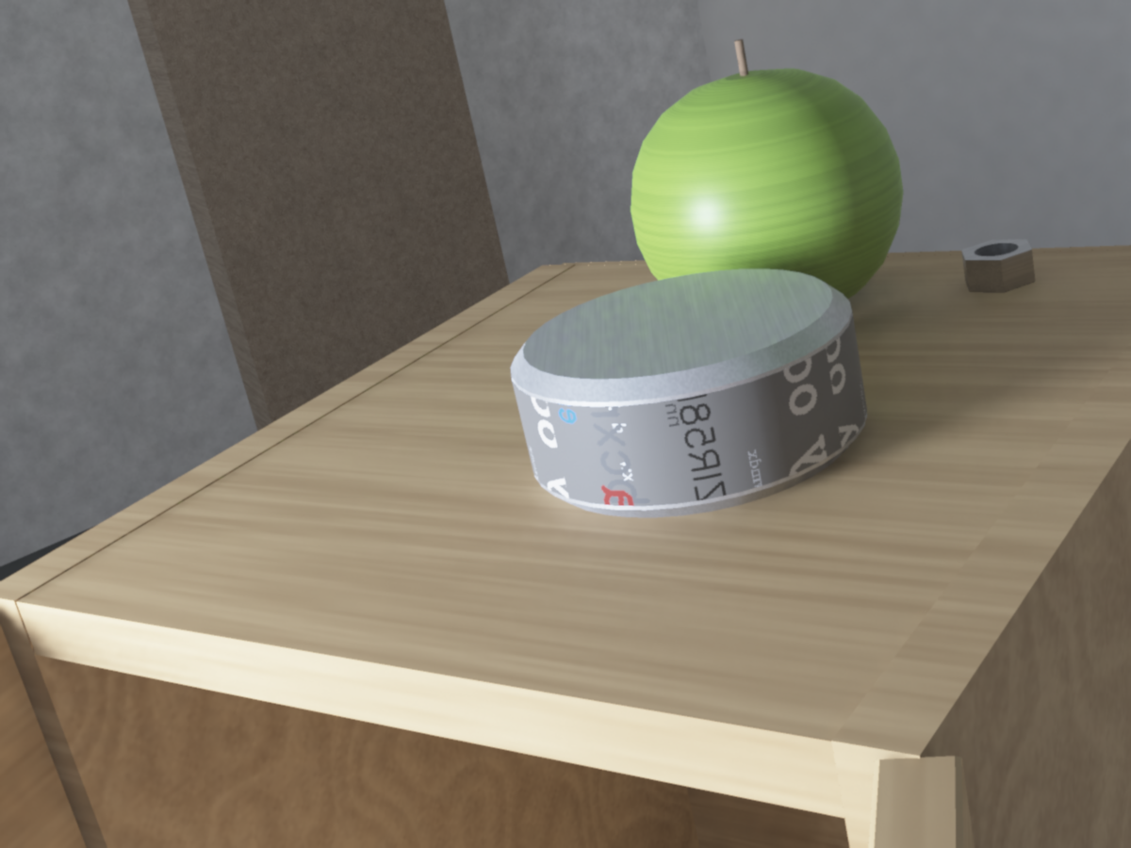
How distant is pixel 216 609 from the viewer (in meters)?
0.36

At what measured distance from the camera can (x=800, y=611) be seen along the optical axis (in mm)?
300

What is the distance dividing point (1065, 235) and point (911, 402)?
4.06m

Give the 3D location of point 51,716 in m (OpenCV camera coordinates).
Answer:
(-0.135, 0.077, 0.402)

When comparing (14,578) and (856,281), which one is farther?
(856,281)

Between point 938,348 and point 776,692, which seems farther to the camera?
point 938,348

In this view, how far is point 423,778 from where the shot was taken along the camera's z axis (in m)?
0.52

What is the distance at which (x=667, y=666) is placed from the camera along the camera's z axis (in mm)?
291

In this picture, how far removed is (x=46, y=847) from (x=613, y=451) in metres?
0.19

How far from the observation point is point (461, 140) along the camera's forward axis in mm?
2985

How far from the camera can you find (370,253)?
9.694 feet

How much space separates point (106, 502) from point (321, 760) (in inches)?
149.45

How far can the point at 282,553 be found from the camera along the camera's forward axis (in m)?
0.38

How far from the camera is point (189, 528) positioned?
41.1 cm

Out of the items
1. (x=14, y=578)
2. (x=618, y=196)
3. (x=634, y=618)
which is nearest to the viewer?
(x=634, y=618)

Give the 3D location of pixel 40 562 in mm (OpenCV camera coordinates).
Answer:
(-141, 37, 409)

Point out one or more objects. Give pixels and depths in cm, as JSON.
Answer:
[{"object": "can", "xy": [691, 392], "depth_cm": 33.7}]

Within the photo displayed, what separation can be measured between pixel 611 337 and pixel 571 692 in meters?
0.11
